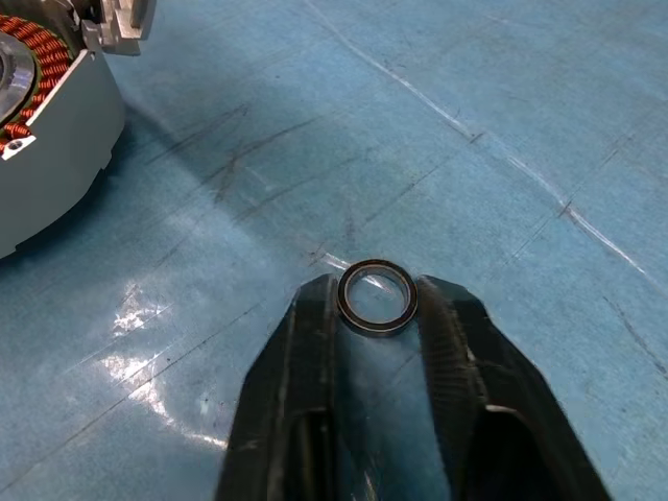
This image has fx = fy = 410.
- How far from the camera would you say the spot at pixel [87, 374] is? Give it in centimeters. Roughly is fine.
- Roughly 9 centimeters from the viewpoint.
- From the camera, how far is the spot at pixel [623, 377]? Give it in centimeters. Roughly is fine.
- 10 centimeters from the camera.
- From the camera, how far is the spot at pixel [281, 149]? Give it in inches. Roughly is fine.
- About 5 inches from the camera.
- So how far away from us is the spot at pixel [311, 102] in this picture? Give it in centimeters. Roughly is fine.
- Approximately 14 centimeters.
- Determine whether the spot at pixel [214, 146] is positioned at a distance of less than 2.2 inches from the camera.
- no
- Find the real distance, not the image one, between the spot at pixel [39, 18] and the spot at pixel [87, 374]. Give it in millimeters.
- approx 101 millimeters
